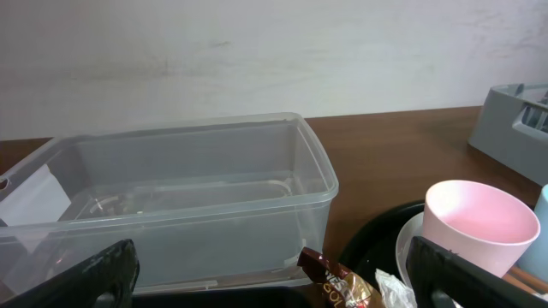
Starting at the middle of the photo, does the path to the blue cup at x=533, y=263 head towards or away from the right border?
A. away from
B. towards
B
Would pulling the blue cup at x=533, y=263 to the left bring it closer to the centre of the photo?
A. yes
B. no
A
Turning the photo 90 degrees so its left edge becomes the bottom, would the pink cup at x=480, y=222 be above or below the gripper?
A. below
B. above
B
